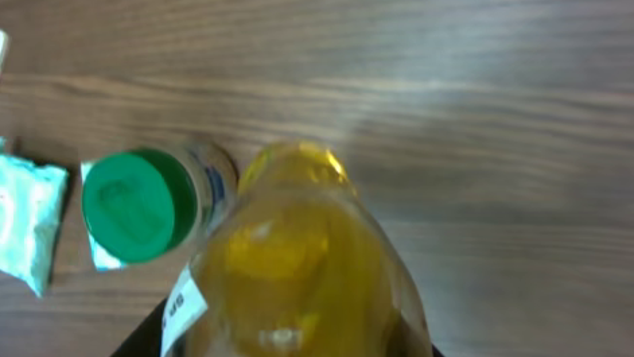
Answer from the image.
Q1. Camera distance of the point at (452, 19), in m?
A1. 0.259

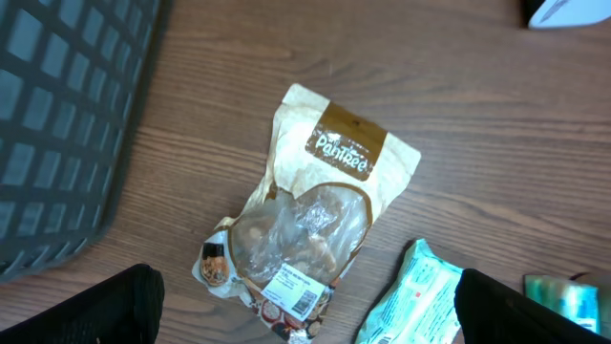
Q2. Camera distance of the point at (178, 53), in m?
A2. 0.349

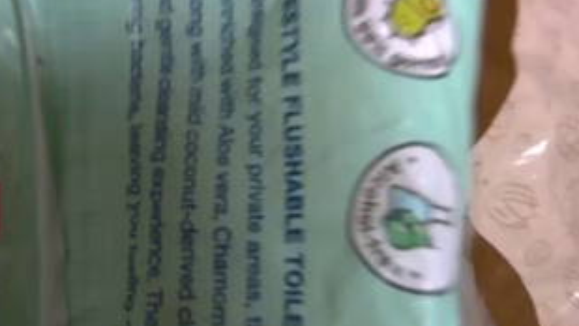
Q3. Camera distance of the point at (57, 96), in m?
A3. 0.062

